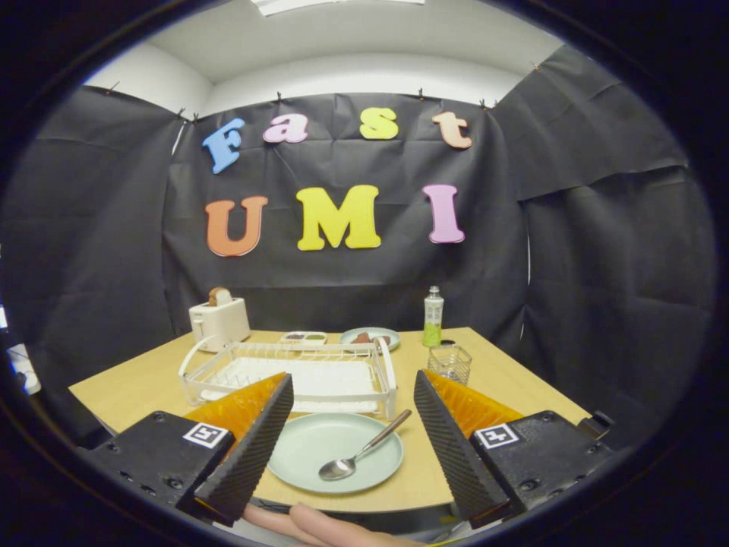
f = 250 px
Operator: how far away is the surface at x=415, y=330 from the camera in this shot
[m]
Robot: 0.975
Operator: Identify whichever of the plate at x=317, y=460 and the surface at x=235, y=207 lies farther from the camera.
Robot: surface at x=235, y=207
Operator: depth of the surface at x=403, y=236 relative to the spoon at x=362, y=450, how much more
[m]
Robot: 0.728
